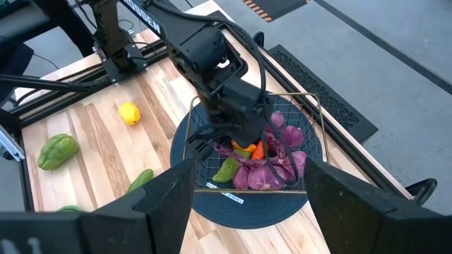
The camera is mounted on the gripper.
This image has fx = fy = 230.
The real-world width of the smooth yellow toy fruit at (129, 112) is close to 4.7 centimetres.
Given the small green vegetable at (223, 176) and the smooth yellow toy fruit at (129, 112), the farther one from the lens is the smooth yellow toy fruit.
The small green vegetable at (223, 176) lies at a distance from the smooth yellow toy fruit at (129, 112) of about 32.4 centimetres.
